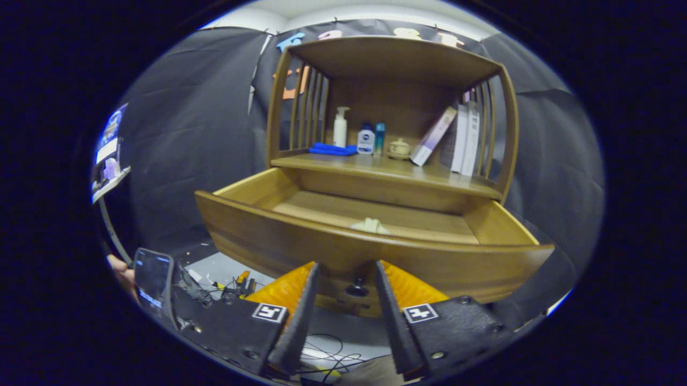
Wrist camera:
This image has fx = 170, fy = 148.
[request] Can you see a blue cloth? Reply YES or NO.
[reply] YES
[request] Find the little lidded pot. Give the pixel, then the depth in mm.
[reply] 399,148, 545 millimetres
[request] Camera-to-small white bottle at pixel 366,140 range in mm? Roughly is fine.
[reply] Approximately 600 millimetres.
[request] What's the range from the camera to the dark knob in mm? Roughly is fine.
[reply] 157 millimetres, roughly.
